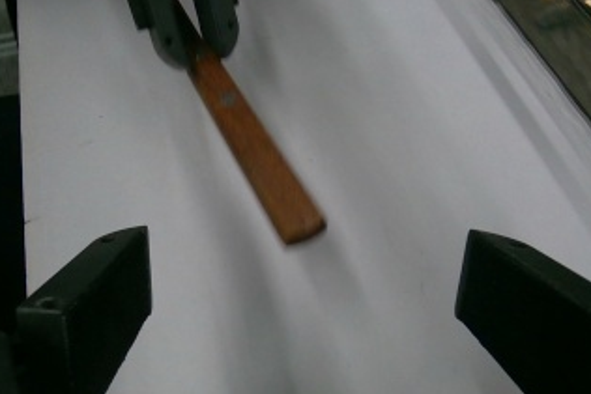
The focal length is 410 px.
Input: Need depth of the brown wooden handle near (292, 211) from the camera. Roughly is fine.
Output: 13 cm
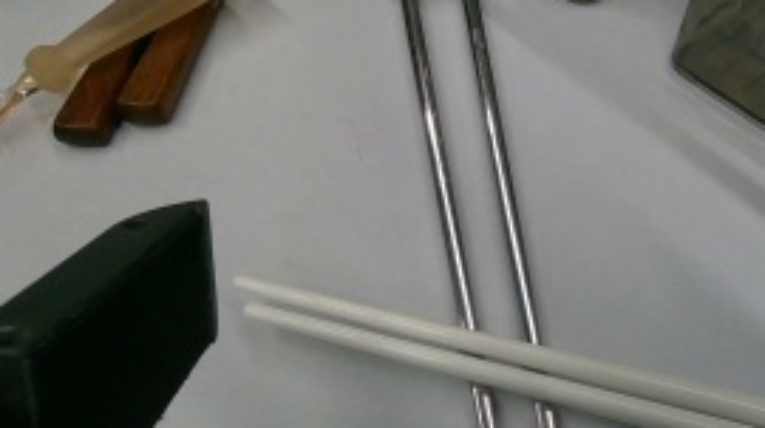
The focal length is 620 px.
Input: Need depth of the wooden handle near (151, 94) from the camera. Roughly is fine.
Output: 20 cm
